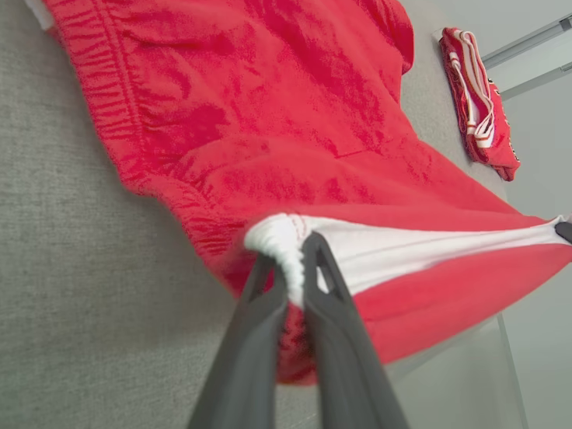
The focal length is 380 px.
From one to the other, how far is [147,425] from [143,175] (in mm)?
105

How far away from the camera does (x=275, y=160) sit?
0.19 metres

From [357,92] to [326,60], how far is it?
3.2 cm

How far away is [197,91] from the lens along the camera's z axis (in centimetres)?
18.1

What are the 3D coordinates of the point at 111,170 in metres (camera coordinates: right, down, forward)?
(-0.073, -0.018, 0.163)

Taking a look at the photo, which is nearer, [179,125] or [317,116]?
[179,125]

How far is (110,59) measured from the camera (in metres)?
0.16

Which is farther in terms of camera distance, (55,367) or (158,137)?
(158,137)

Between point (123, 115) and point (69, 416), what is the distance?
11.9 cm

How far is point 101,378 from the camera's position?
0.15m

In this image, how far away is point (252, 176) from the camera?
0.18 meters

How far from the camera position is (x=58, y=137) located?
6.00 inches

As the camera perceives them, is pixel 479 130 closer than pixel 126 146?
No

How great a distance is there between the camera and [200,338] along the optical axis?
18.0 cm

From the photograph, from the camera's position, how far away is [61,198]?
150mm

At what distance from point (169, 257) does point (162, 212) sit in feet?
0.07

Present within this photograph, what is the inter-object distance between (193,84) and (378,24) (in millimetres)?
201

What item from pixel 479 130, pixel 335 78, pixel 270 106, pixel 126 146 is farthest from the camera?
pixel 479 130

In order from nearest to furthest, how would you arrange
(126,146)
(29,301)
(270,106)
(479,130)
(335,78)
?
(29,301) → (126,146) → (270,106) → (335,78) → (479,130)

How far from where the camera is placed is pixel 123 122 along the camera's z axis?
0.527ft

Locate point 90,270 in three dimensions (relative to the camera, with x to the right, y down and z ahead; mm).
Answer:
(-77, 22, 154)

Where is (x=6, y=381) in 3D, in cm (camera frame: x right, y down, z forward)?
(-9.7, 5.8, 13.4)

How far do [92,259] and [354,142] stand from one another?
17.7 centimetres
